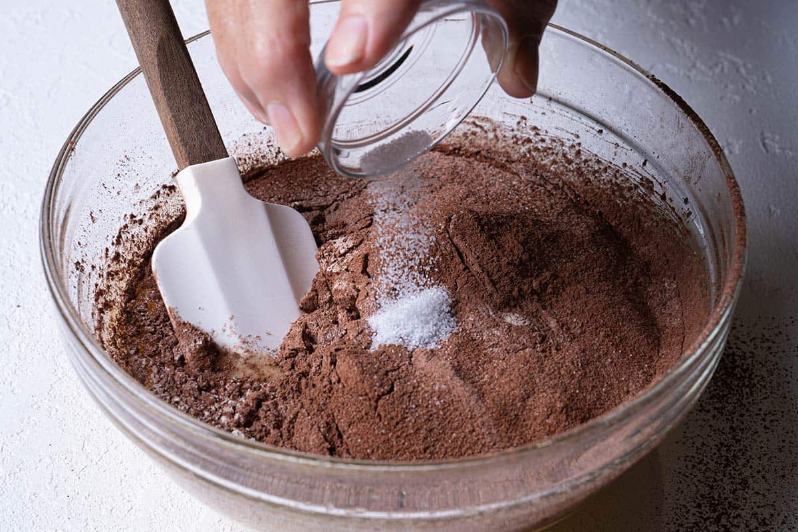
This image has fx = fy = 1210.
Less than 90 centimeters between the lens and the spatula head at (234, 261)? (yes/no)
Yes.
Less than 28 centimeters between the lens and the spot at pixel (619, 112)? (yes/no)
No.
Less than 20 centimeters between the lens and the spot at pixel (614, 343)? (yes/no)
No.
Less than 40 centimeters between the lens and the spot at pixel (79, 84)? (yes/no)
No.
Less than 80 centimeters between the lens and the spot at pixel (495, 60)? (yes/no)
Yes.
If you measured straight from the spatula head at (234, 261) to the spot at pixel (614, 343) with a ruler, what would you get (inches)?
Just about 5.2 inches.
